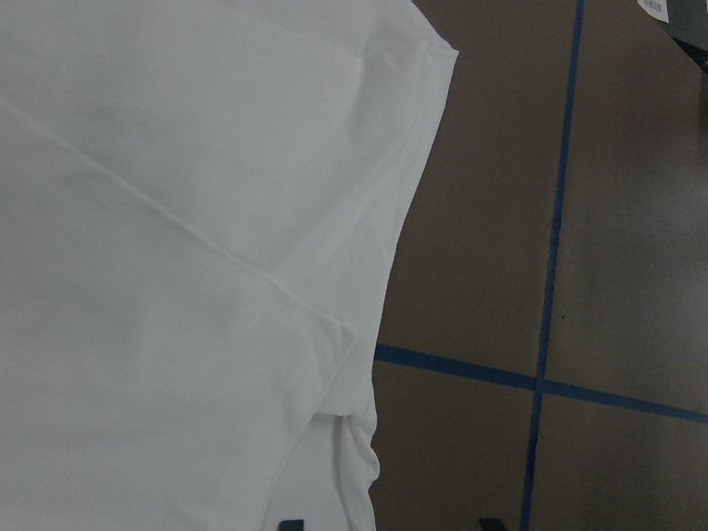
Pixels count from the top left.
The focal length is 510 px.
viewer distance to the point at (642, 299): 0.491 metres
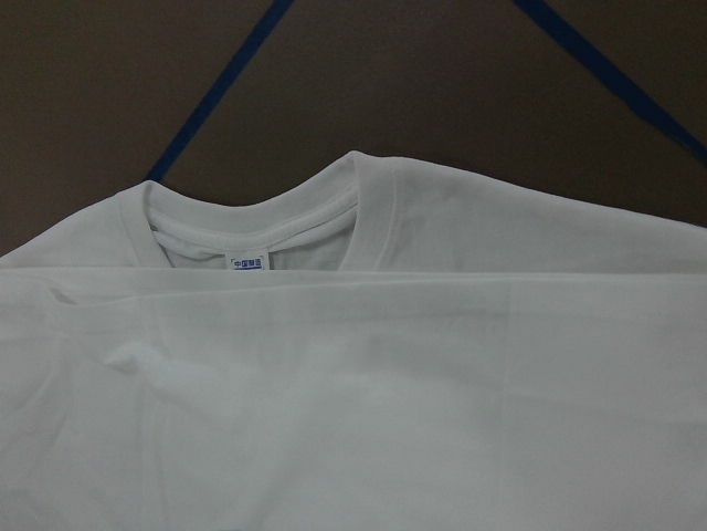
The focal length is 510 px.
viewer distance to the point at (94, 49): 0.340 metres
